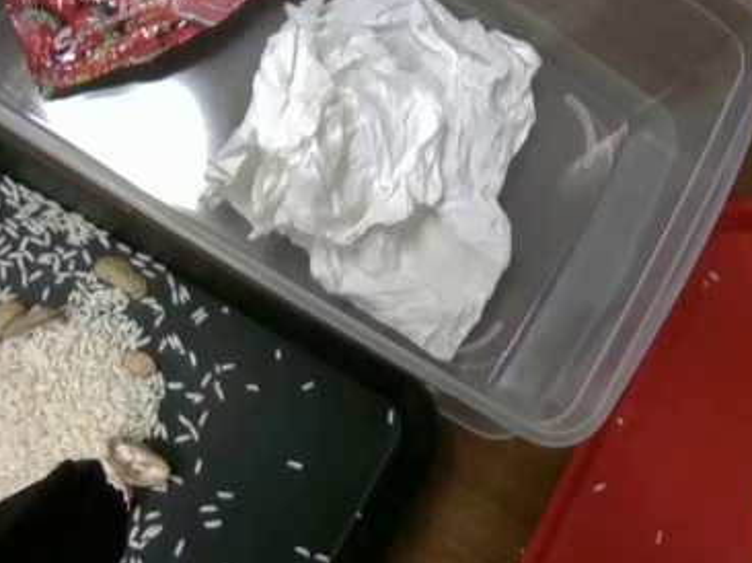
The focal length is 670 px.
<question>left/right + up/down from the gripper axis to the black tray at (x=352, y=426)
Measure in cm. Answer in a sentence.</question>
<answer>To line the gripper up with the black tray at (x=352, y=426) in its own frame, it should move 3.9 cm to the left and 12.2 cm down.</answer>
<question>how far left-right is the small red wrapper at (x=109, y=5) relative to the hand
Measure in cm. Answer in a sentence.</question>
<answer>The arm's lateral step to align the jaws with the small red wrapper at (x=109, y=5) is 14.5 cm to the left.</answer>
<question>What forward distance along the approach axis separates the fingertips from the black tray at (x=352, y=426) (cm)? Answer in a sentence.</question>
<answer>Counting only the direction the gripper points, the black tray at (x=352, y=426) is ahead of the jaw tips by 16.0 cm.</answer>
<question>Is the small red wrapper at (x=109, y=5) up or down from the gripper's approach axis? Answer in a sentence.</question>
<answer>To aim directly at the small red wrapper at (x=109, y=5), the end effector must shift, in its own frame, up.</answer>
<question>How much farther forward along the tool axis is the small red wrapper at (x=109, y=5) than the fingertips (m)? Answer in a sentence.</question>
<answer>To be level with the small red wrapper at (x=109, y=5), the gripper must still advance 0.237 m.</answer>
